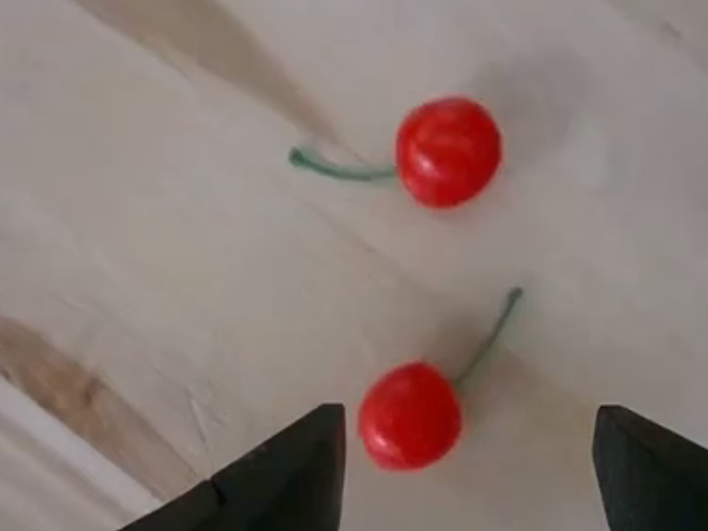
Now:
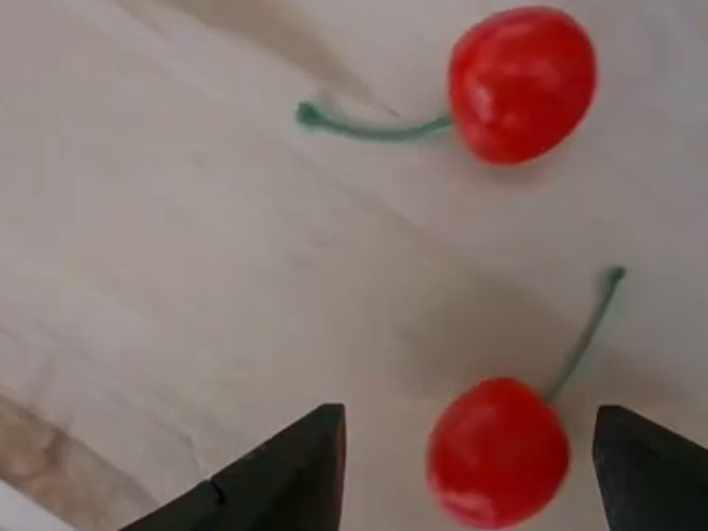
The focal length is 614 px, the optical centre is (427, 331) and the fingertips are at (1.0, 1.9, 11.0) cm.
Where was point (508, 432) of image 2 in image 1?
[418, 401]
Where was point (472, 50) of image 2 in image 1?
[414, 125]
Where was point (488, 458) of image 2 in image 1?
[401, 419]
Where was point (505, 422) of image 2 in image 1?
[416, 394]
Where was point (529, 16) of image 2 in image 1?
[455, 106]
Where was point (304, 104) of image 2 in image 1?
[294, 149]
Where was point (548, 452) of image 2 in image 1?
[448, 417]
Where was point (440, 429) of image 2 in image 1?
[369, 397]
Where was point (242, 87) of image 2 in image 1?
[247, 131]
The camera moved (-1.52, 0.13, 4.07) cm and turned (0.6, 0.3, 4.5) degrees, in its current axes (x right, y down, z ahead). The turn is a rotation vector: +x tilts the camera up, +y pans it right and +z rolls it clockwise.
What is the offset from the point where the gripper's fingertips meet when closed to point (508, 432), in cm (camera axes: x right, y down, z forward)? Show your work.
In image 1: (418, 401)
Lens distortion: small
Corrected for the turn = (418, 401) rotated by (-0.6, -0.3, -4.5) degrees = (421, 408)
Shift in x = 421 - 508 = -87 px
Pixels from centre = 421 - 427 = -6 px
Depth = (focal length * move right - pixels from centre * move ahead) / shift = (614 * (-1.52) - (-6) * 4.07) / (-87) = (-933.28 - (-24.42)) / (-87) = -908.86 / (-87) = 10.4 cm
Right of the camera = (x - centre x) * depth / focal length = (508 - 427) * 10.4 / 614 = 1.4 cm
Down from the camera = (y - centre y) * depth / focal length = (432 - 331) * 10.4 / 614 = 1.7 cm
From the fingertips = (right, down, depth) - fingertips = (1.4, 1.7, 10.4) - (1.0, 1.9, 11.0) = (0.4, -0.2, -0.6) cm
Would closing now pinch that exact spot? yes
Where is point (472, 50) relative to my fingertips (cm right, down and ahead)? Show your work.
In image 1: (414, 125)
Lens distortion: small
Corrected for the turn = (414, 125) rotated by (-0.6, -0.3, -4.5) degrees = (395, 134)
Shift in y = 134 - 50 = 84 px
Pixels from centre = 134 - 331 = -197 px
Depth = (focal length * move down - pixels from centre * move ahead) / shift = (614 * 0.13 - (-197) * 4.07) / 84 = (79.82 - (-801.79)) / 84 = 881.61 / 84 = 10.5 cm
Right of the camera = (x - centre x) * depth / focal length = (472 - 427) * 10.5 / 614 = 0.8 cm
Down from the camera = (y - centre y) * depth / focal length = (50 - 331) * 10.5 / 614 = -4.8 cm
From the fingertips = (right, down, depth) - fingertips = (0.8, -4.8, 10.5) - (1.0, 1.9, 11.0) = (-0.2, -6.7, -0.5) cm
Would closing now pinch that exact spot? no
